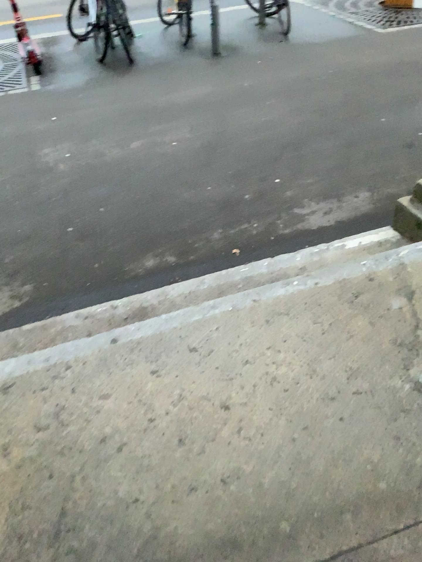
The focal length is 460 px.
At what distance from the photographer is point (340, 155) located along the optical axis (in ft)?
10.3

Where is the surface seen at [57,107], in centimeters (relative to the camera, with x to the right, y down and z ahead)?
(-141, -155, 428)

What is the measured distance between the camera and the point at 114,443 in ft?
4.54

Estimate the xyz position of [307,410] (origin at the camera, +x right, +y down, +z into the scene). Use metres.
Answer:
(0.30, 0.41, 1.42)

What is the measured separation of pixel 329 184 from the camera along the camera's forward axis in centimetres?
287

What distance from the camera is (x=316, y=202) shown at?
2717 mm

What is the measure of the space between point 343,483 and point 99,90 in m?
4.41

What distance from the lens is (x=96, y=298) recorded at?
2.15 metres

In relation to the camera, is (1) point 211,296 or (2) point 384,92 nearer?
(1) point 211,296

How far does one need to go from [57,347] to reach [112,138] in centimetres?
234

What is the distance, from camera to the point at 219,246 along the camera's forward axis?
2439 millimetres

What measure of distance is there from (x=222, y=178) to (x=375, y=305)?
159 centimetres

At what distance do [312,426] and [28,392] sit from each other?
3.05 ft

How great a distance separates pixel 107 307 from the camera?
2080 millimetres

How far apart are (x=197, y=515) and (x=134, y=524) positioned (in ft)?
0.54

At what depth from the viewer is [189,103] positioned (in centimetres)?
416

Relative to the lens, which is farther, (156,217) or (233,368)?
(156,217)

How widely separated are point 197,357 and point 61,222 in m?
1.52

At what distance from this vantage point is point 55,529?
3.97 feet

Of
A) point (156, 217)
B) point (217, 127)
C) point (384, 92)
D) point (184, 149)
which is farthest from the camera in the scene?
point (384, 92)

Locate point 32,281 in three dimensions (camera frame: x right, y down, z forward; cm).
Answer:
(-88, 3, 231)

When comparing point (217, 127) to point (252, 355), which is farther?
point (217, 127)

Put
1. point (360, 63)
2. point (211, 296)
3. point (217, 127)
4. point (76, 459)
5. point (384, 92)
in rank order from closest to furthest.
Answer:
point (76, 459) → point (211, 296) → point (217, 127) → point (384, 92) → point (360, 63)
